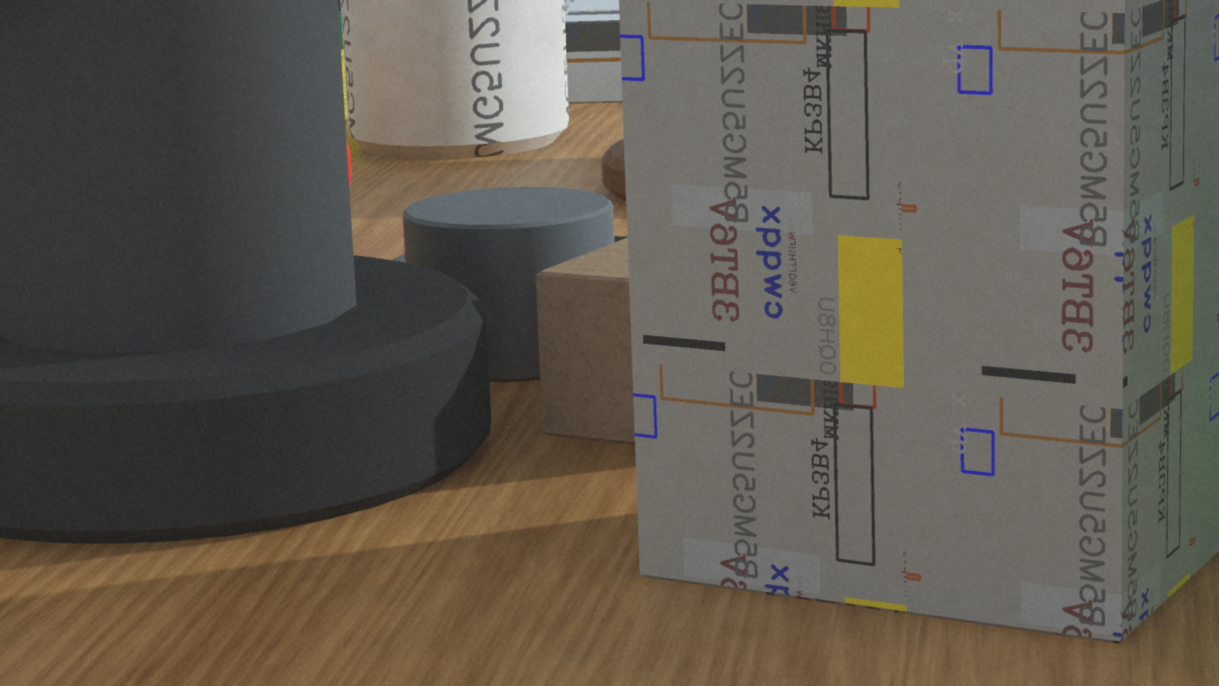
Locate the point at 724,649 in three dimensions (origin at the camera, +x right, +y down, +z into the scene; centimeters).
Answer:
(2.1, 5.6, 49.8)

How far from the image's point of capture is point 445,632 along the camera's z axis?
0.513 metres

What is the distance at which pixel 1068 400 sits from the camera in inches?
19.16

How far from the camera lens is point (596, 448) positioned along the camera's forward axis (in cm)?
63.4

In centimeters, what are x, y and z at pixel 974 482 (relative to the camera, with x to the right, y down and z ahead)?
(6.7, 2.5, 50.0)

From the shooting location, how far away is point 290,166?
60.0cm

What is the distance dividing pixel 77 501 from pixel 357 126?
1.642 ft

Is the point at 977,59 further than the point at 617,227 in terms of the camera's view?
No

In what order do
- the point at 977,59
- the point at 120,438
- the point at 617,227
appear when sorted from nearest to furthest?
the point at 977,59
the point at 120,438
the point at 617,227

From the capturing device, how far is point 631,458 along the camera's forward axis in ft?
2.051

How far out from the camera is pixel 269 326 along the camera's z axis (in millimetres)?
601

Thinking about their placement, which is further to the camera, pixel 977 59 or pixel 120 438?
pixel 120 438

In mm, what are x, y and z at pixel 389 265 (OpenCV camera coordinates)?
(-54, -19, 674)

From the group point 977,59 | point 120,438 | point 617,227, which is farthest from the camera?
point 617,227

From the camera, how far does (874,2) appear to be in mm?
488

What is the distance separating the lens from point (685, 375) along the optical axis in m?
0.525

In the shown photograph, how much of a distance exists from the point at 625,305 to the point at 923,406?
13.9 cm

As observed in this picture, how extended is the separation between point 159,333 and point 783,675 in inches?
7.03

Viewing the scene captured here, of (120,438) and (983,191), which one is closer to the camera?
(983,191)

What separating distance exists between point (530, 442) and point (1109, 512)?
18.8 centimetres

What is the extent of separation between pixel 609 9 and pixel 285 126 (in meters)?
0.620

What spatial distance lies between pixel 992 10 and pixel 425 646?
0.155 m

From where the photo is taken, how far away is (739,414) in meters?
0.521
